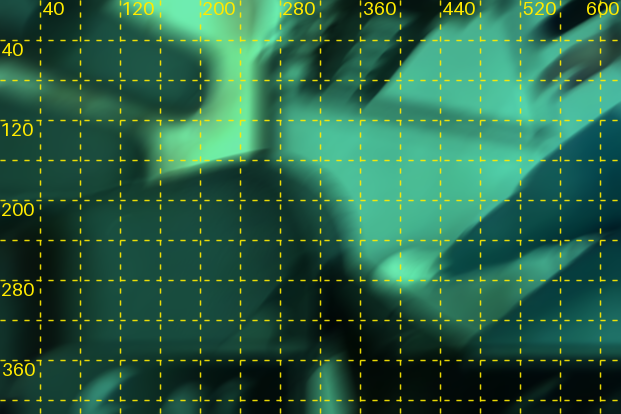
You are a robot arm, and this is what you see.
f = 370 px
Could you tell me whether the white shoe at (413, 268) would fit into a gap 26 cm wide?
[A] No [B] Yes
B
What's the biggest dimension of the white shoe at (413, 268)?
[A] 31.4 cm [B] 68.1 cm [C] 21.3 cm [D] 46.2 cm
C
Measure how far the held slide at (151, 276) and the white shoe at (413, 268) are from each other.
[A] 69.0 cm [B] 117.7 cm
B
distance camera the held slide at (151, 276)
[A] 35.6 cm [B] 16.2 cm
B
